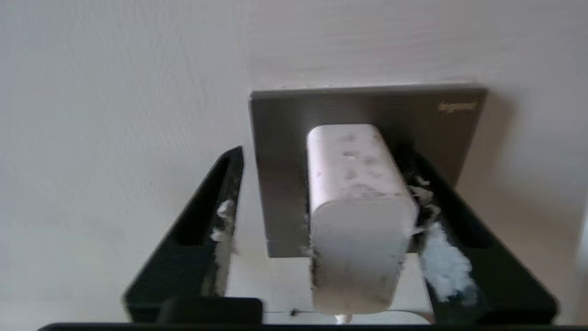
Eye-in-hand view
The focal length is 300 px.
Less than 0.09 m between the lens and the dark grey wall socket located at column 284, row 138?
no
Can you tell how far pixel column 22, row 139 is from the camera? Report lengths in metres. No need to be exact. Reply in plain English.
Pixel column 22, row 139 is at a depth of 0.13 m.
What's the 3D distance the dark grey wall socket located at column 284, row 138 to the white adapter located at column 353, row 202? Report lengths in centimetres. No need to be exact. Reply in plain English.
The segment joining the dark grey wall socket located at column 284, row 138 and the white adapter located at column 353, row 202 has a length of 5 cm.
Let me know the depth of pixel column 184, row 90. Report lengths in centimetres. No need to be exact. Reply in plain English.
The distance from the camera to pixel column 184, row 90 is 12 cm.
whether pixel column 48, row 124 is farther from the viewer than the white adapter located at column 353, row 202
yes
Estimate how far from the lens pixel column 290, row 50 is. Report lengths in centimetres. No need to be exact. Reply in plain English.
The z-distance from the camera to pixel column 290, row 50 is 11 cm.
